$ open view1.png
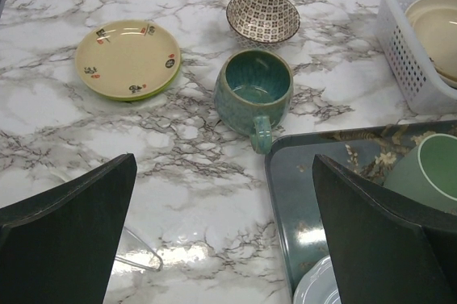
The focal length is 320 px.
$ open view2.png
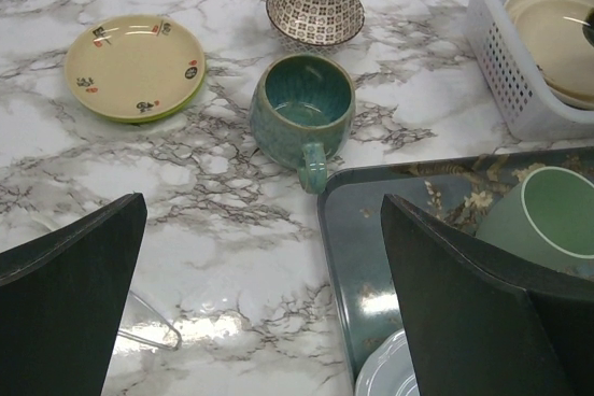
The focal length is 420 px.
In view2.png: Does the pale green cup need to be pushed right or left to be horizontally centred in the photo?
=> left
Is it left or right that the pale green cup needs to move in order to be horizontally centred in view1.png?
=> left
